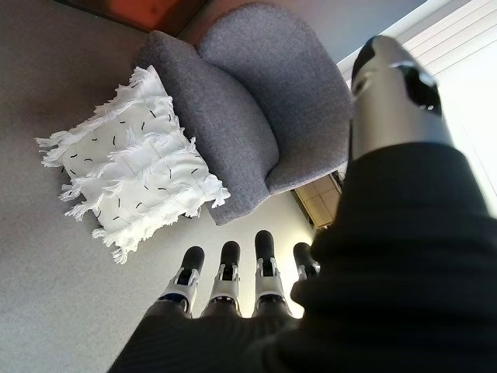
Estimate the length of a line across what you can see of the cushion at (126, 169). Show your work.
Actual size ≈ 34.6 cm
Opposite edges: (94, 115), (161, 227)
Size in the image = √((161 - 94)² + (227 - 115)²) = 131 px
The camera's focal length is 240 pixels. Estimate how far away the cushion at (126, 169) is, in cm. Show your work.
Depth = focal length · actual size / size in the image = 240 · 34.6 / 131 = 63.4 cm
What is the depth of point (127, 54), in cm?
114.4
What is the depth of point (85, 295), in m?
0.625
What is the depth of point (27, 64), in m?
0.752
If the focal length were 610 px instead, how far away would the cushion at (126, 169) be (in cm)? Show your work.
Depth = focal length · actual size / size in the image = 610 · 34.6 / 131 = 161.1 cm
